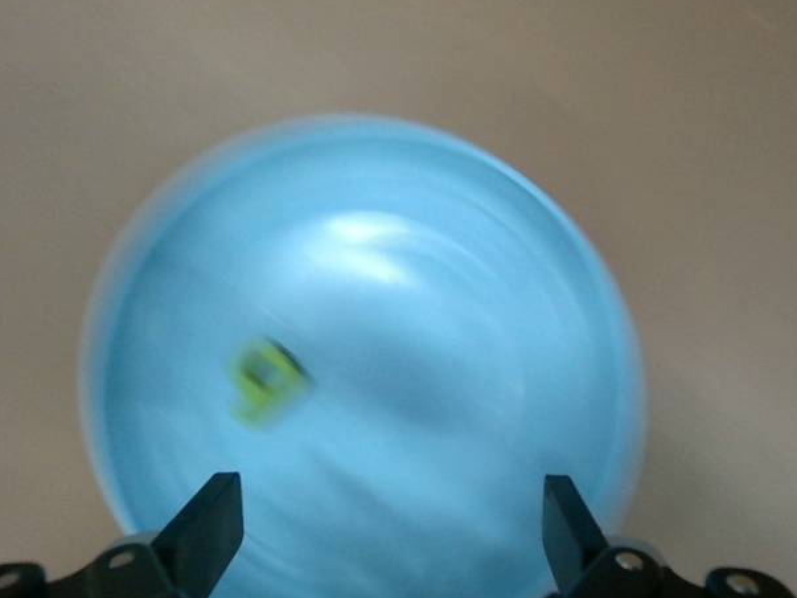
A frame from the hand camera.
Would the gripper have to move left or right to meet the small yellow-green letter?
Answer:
Left.
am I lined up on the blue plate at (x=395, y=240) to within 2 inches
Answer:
No.
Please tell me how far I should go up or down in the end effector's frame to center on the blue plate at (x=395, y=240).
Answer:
3.4 inches up.
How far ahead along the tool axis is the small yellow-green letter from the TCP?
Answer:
About 1.7 inches.
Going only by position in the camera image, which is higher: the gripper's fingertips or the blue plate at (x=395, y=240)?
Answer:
The blue plate at (x=395, y=240).
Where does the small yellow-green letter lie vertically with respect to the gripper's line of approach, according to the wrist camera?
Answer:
1.2 inches up.
